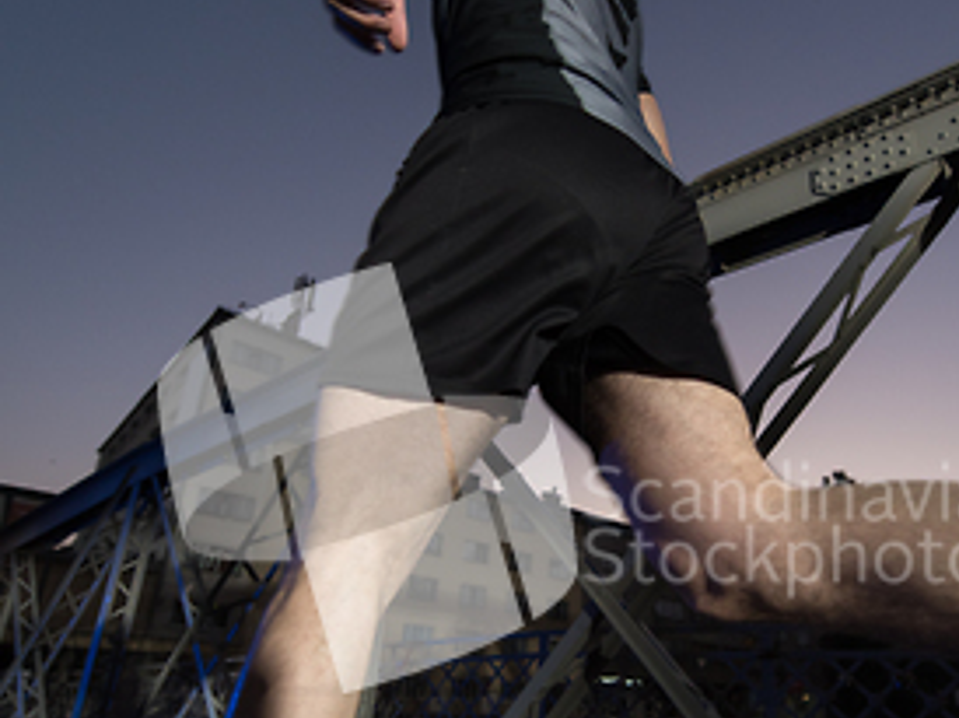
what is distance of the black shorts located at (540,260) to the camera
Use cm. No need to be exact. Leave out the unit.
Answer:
91
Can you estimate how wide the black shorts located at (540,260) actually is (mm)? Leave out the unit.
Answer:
339
